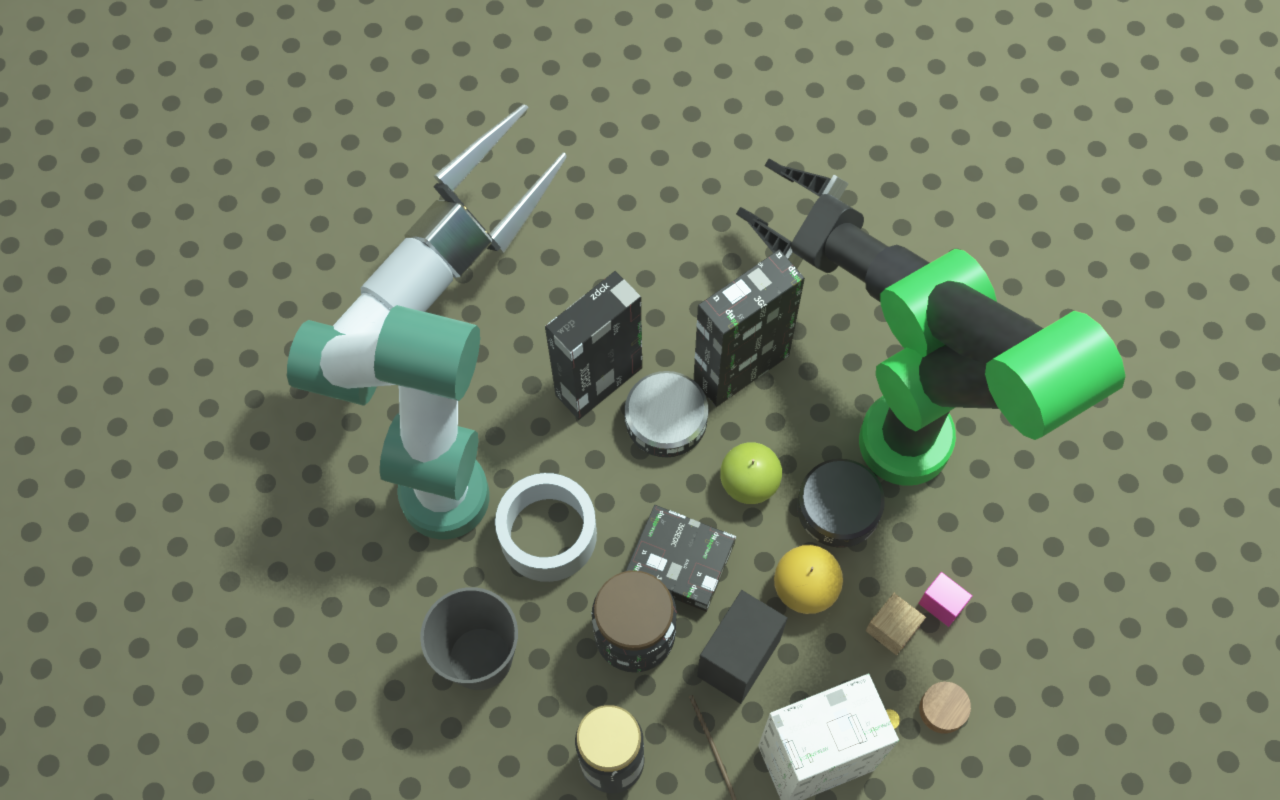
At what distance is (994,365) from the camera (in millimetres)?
1207

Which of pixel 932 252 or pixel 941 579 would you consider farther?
pixel 932 252

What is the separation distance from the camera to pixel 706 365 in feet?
5.108

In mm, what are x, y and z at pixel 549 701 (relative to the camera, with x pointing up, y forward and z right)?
(-292, 1506, -88)

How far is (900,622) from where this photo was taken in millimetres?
1494

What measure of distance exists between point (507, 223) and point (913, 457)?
477 mm

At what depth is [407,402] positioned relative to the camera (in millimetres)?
1384

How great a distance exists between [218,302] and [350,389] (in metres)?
0.263

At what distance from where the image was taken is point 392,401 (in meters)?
1.626

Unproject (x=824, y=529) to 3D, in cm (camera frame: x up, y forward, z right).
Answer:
(-12.7, 153.3, 18.2)

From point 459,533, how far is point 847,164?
595 millimetres

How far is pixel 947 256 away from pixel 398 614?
0.634 meters

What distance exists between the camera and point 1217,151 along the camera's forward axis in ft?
5.680

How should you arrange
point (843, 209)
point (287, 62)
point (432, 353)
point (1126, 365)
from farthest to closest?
point (287, 62) > point (1126, 365) > point (843, 209) > point (432, 353)

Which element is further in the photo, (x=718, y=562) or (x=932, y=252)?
(x=932, y=252)

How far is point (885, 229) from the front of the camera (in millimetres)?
1698

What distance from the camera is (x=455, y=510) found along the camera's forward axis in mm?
1543
